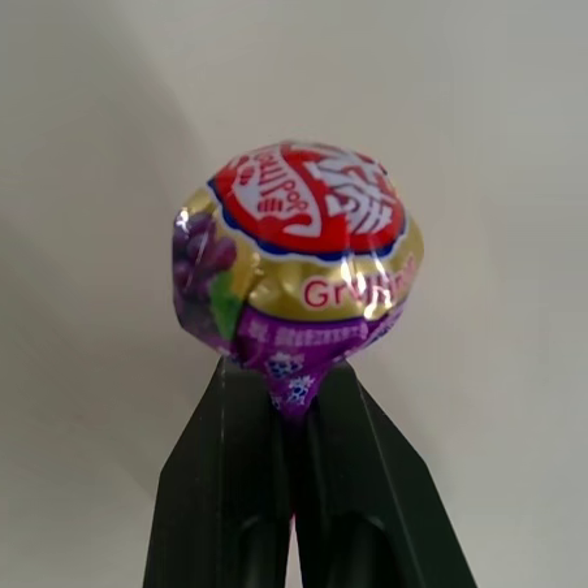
<question>How wide do my fingers need to spread to hold the purple-wrapped lollipop in cm? Reply in plain English.</question>
<answer>3.3 cm wide.</answer>
